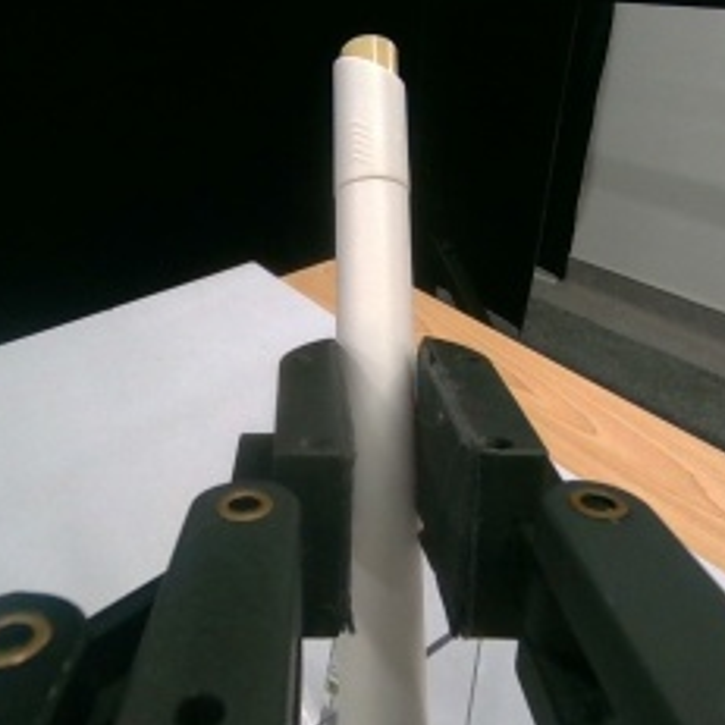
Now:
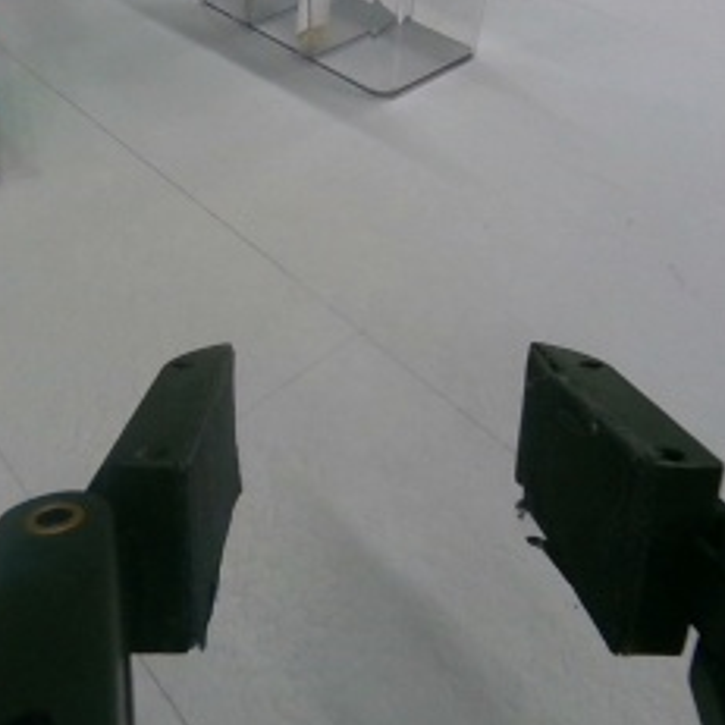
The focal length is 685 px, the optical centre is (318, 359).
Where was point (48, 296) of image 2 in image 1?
out of view
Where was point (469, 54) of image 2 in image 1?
out of view
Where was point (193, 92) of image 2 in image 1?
out of view
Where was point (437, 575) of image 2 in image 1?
out of view
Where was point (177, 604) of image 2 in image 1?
on the gripper
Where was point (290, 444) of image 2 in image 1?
out of view
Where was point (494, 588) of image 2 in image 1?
out of view
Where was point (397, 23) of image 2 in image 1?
out of view
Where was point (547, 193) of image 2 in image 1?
out of view
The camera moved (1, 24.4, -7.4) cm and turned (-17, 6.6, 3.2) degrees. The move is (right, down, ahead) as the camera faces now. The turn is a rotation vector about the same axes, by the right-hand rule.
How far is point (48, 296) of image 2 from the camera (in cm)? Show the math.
Match in image 1: out of view, so can't triangulate
Depth by eye ≈ 19.9 cm
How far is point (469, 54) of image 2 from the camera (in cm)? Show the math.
Match in image 1: out of view, so can't triangulate
Depth by eye ≈ 28.2 cm
